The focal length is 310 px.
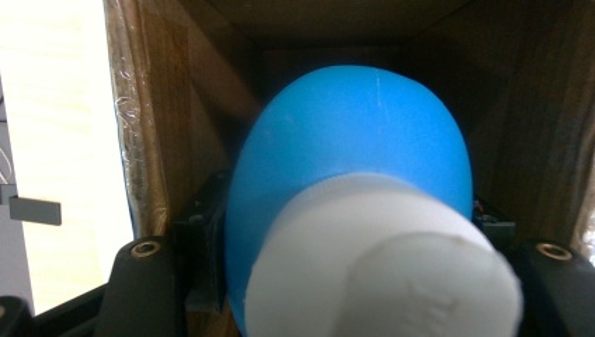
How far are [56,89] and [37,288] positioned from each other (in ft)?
0.622

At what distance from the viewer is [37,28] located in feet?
0.768

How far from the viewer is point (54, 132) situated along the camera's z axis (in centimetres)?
25.1

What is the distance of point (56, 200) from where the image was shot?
264mm

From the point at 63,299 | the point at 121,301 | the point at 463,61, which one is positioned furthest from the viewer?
the point at 63,299

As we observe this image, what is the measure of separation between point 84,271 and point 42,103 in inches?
5.99

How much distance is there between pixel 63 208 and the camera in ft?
0.872

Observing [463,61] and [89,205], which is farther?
[89,205]

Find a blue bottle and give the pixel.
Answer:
(351, 174)

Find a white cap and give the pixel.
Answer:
(382, 267)

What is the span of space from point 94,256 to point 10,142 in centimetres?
11.9

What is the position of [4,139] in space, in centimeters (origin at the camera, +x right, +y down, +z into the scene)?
(-24.8, -2.5, 25.6)

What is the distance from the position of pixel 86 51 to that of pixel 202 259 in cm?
24.3

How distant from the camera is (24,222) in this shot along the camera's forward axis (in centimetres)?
27.1

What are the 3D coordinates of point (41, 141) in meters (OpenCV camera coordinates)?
(-0.216, -0.023, 0.254)

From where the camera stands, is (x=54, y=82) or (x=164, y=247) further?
(x=54, y=82)

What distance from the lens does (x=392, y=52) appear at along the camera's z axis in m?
0.216

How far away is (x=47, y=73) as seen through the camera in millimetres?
241

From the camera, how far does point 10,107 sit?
250mm
